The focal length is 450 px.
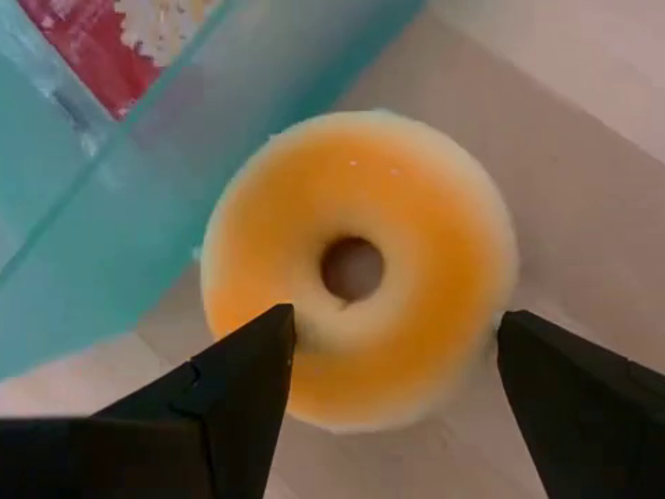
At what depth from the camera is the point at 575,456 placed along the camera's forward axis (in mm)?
72

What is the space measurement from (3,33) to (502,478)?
230 mm

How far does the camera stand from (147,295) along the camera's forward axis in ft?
0.484

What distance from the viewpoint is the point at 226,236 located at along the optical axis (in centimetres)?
12.1

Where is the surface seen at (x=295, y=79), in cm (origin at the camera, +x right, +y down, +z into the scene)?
(-0.9, -4.4, 11.7)

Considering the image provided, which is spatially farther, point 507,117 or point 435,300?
point 507,117

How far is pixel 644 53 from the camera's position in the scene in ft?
0.396

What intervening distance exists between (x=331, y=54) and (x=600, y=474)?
0.111m

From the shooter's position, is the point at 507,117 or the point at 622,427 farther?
the point at 507,117

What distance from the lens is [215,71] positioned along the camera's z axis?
0.306 ft

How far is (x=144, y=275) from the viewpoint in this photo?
13.4 centimetres

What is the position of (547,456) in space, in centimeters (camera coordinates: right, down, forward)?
(4.0, 3.8, 8.1)

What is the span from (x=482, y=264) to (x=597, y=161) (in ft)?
0.173

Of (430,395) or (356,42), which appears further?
(356,42)

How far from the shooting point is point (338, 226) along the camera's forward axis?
0.383ft

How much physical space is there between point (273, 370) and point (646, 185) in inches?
4.37

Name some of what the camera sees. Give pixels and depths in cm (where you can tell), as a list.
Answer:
- orange-glazed ring donut (359, 264)
- teal bin (68, 237): 9.6 cm

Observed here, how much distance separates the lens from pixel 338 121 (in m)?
0.115
